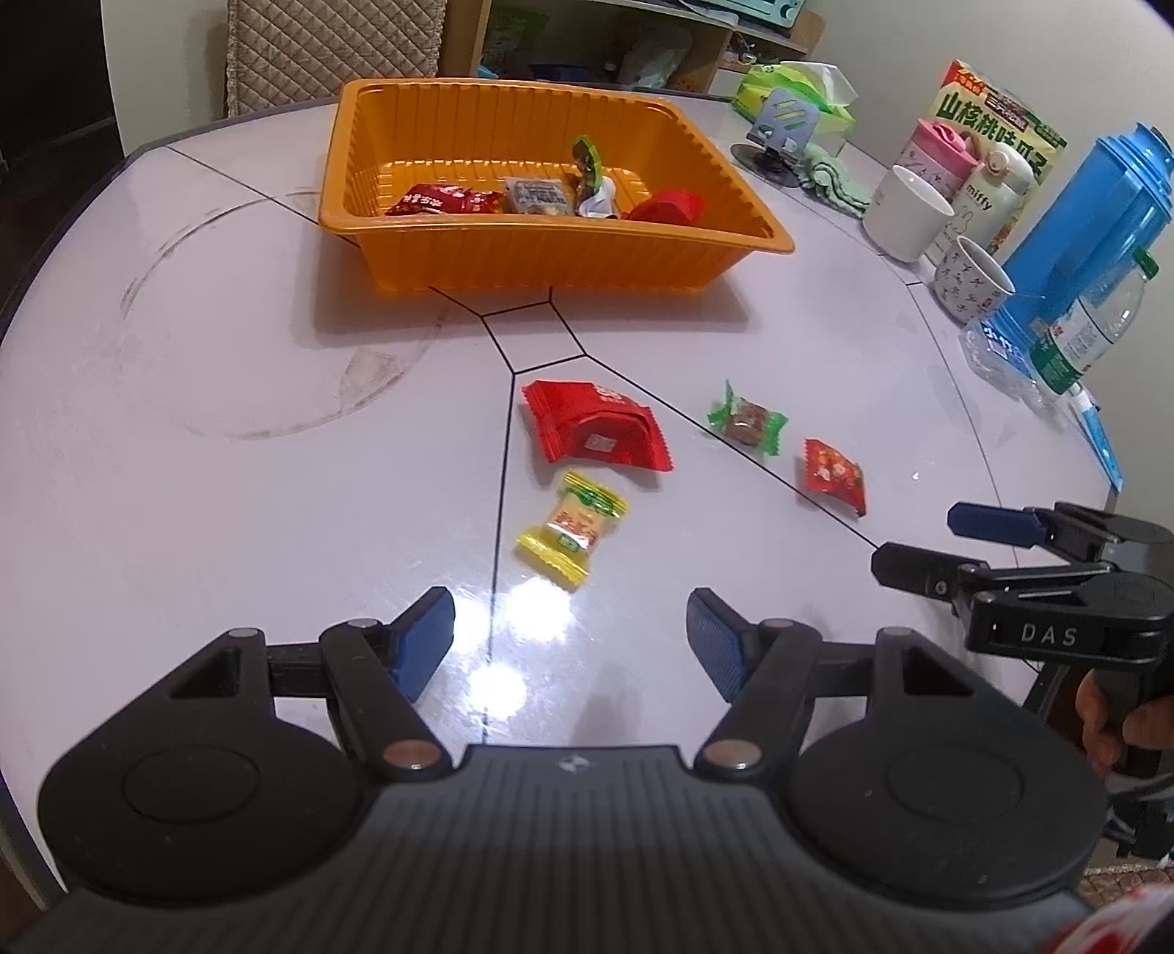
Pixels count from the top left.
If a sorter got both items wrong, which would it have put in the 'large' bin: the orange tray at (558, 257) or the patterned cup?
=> the patterned cup
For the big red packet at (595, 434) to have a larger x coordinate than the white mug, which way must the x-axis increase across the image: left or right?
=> left
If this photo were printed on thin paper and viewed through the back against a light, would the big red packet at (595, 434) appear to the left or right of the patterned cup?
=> right
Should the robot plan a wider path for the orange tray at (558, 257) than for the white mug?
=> yes
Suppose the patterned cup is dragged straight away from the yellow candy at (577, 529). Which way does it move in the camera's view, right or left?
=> right
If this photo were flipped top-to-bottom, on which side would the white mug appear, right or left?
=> right
